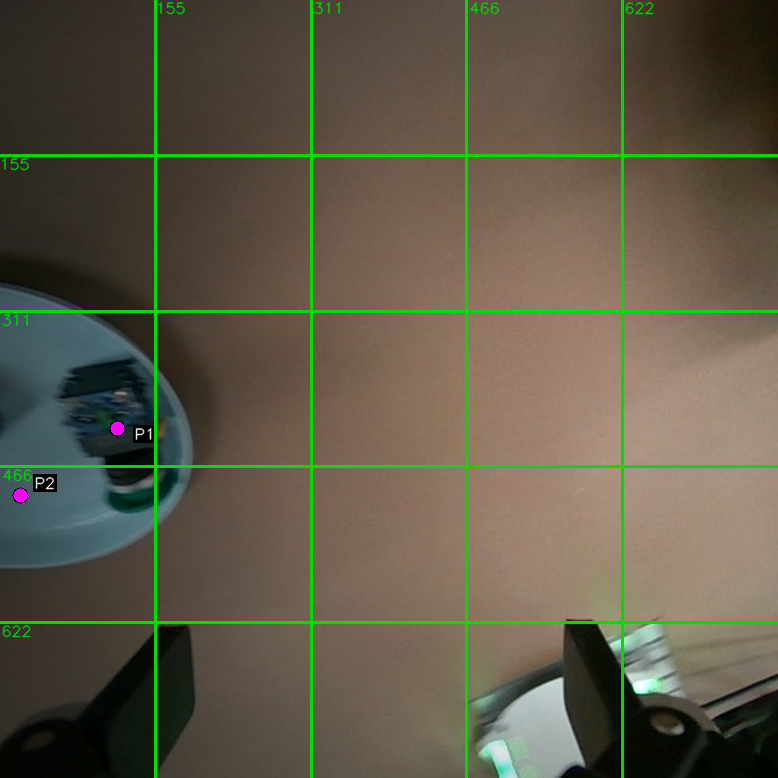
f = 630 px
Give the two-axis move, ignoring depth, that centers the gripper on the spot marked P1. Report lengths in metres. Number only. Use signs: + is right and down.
[-0.14, -0.03]
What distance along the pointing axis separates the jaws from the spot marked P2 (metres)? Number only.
0.20
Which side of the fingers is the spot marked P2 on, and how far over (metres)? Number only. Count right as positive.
-0.22
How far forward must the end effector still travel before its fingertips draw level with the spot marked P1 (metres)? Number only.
0.16
